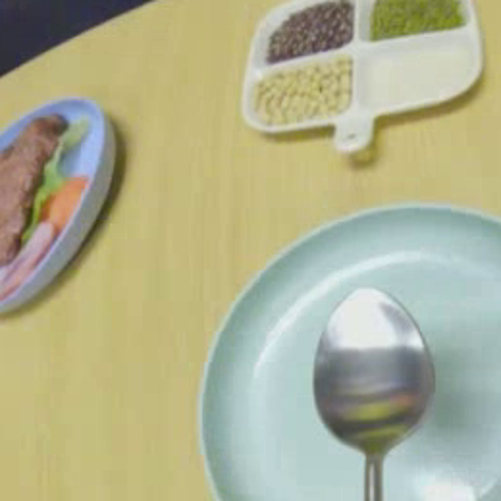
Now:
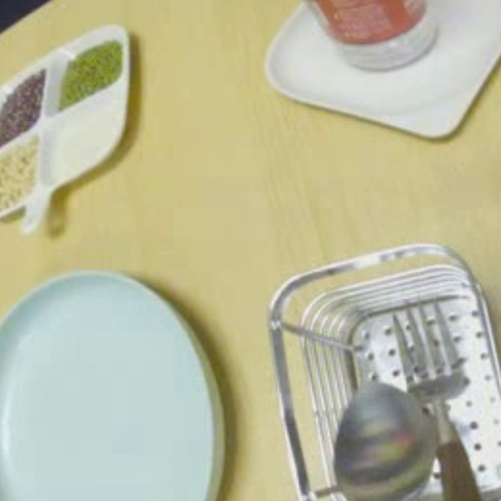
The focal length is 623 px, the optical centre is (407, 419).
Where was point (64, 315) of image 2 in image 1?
[385, 251]
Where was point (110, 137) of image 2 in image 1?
[459, 78]
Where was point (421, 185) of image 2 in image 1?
out of view
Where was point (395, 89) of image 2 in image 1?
out of view
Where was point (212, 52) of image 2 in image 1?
out of view
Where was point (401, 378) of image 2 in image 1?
out of view
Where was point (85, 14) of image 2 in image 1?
out of view
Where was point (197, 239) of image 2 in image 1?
out of view
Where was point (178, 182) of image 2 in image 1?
out of view
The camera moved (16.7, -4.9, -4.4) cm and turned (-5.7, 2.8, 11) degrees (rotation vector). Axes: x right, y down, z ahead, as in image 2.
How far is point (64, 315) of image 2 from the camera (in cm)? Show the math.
Same point in image 1: (385, 251)
Lens distortion: too large to triangulate
Estimated depth ≈ 34.2 cm
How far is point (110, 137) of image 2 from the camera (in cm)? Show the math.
Same point in image 1: (459, 78)
Lens distortion: too large to triangulate
Estimated depth ≈ 33.8 cm
